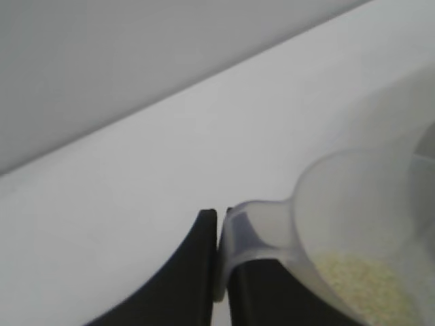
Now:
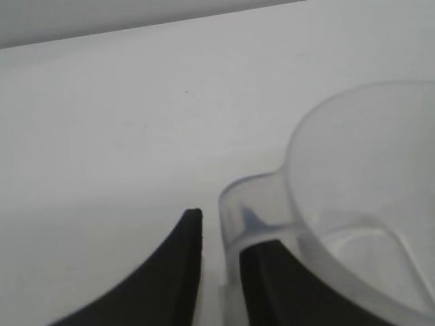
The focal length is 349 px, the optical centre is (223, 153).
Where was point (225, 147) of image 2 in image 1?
[170, 221]
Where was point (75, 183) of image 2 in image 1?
[53, 291]
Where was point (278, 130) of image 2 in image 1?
[208, 193]
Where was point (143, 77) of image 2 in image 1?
[91, 178]
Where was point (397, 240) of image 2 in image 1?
[308, 257]
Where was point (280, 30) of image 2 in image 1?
[196, 103]
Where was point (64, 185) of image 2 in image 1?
[44, 297]
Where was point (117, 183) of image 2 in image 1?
[88, 281]
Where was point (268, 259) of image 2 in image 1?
on the gripper
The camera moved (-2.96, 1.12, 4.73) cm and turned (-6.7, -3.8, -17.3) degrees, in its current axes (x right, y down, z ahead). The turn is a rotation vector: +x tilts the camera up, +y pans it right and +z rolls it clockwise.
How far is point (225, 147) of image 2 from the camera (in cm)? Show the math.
Same point in image 1: (170, 221)
Lens distortion: small
Corrected for the turn = (170, 221) rotated by (6.7, 3.8, 17.3) degrees = (182, 165)
Disparity in x = 182 − 225 = -43 px
Pixels from centre = 182 − 223 = -41 px
Depth = (focal length × move right − pixels from centre × move ahead) / disparity = (349 × (-2.96) − (-41) × 4.73) / (-43) = (-1033.04 − (-193.93)) / (-43) = -839.11 / (-43) = 19.5 cm
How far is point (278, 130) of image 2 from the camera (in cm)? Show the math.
Same point in image 1: (208, 193)
Lens distortion: small
Corrected for the turn = (208, 193) rotated by (6.7, 3.8, 17.3) degrees = (226, 150)
Disparity in x = 226 − 278 = -52 px
Pixels from centre = 226 − 223 = 3 px
Depth = (focal length × move right − pixels from centre × move ahead) / disparity = (349 × (-2.96) − 3 × 4.73) / (-52) = (-1033.04 − 14.19) / (-52) = -1047.23 / (-52) = 20.1 cm
